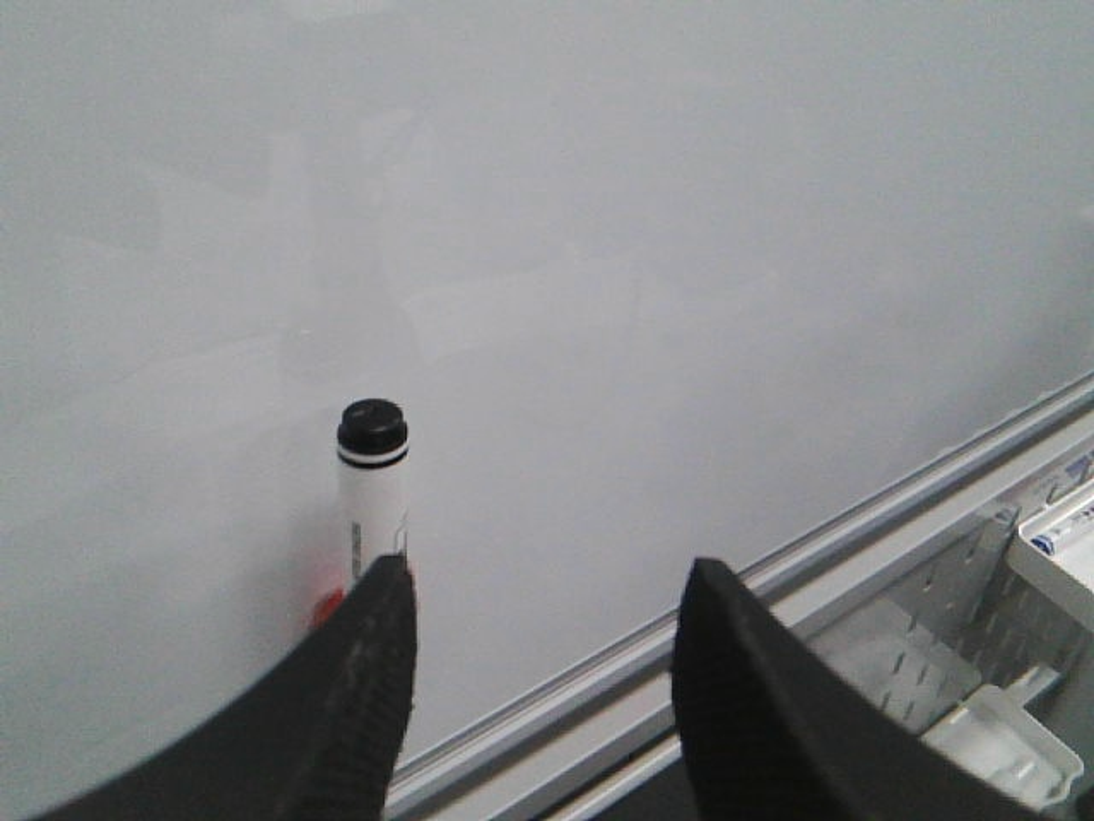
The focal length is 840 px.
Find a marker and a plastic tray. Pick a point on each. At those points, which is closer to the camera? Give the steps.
Marker: pixel (373, 496), depth ≈ 18.4 cm
Plastic tray: pixel (995, 732), depth ≈ 64.1 cm
Compare the depths: 18.4 < 64.1
Answer: marker
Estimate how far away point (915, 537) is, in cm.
42.8
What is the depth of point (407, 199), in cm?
17.9
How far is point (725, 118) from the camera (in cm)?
22.0
